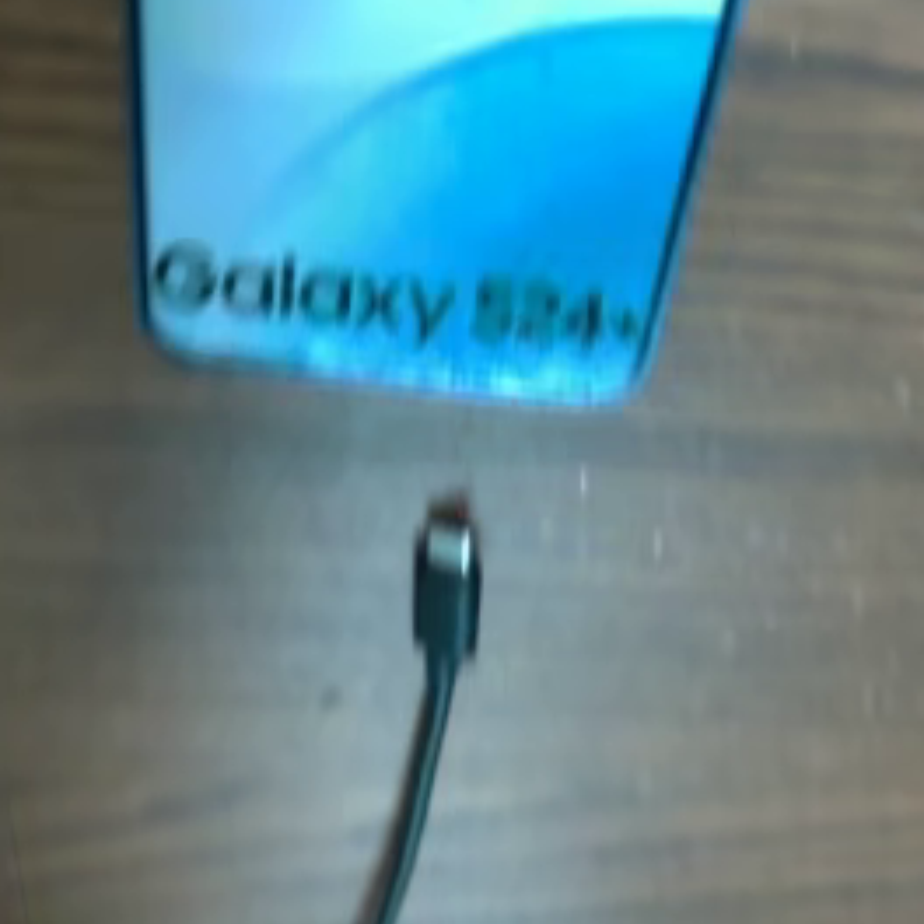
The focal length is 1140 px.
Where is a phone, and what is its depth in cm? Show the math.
Pixel: (435, 15)
Edge pixels: (134, 126), (705, 126)
Span in pixels = 705 − 134 = 571 px
True span ≈ 7.4 cm
Depth = focal length × true span / span in pixels = 1140 × 7.4 / 571 = 14.8 cm
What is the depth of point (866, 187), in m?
0.163
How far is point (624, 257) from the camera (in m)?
0.159
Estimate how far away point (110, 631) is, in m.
0.209
